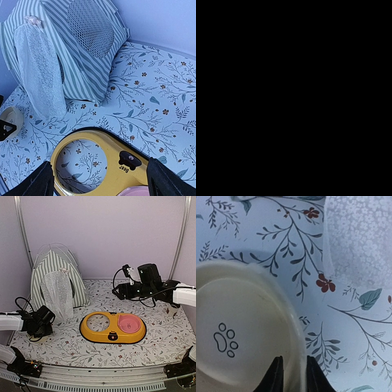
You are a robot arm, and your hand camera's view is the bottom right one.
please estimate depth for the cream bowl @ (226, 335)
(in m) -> approximately 0.112 m
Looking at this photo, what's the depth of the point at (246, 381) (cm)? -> approximately 10.9 cm
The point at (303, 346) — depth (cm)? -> approximately 11.8 cm
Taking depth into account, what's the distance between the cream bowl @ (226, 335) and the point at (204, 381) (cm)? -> approximately 6.5 cm
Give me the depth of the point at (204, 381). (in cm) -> approximately 10.6 cm
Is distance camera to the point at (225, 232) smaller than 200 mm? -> yes
